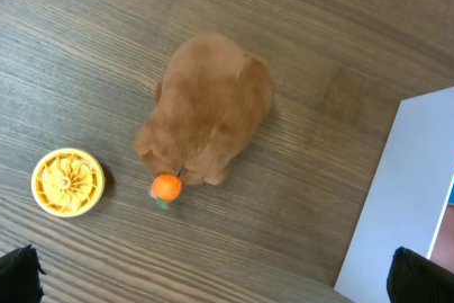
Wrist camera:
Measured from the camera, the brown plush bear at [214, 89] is 23.1 cm away.
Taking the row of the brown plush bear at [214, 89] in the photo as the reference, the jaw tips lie below it.
